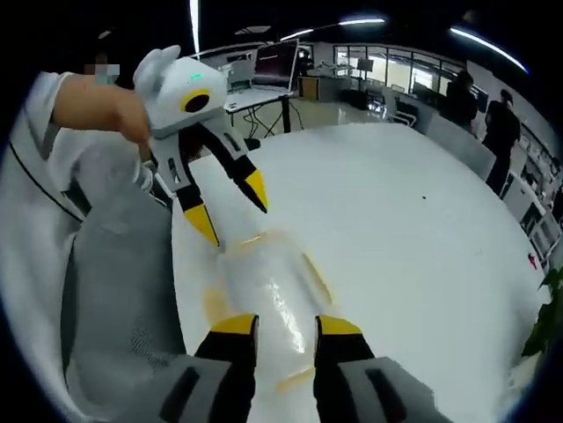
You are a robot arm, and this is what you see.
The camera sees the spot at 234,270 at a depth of 287 mm.
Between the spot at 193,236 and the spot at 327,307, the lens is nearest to the spot at 327,307.
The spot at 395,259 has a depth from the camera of 276 mm.
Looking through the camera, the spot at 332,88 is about 3572 mm away.
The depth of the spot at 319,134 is 623 mm.
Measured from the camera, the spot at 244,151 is 191 mm away.
